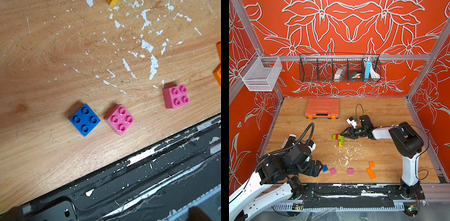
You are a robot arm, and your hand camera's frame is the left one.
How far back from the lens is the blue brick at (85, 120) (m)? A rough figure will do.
~0.25 m

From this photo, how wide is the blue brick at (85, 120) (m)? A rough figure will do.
~0.03 m

